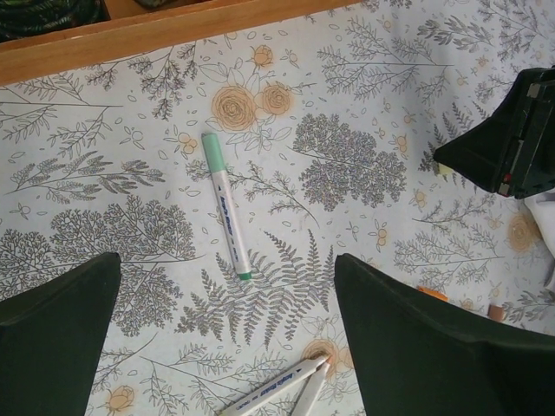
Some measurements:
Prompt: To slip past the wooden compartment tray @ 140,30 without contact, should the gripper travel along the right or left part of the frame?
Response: right

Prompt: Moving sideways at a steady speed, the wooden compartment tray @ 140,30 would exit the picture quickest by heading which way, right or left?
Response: left

